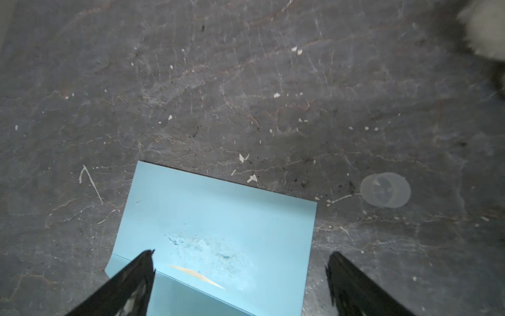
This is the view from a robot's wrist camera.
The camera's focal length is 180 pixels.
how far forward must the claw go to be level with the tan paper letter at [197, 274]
55 millimeters forward.
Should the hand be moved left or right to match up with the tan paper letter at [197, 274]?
I'm going with left.
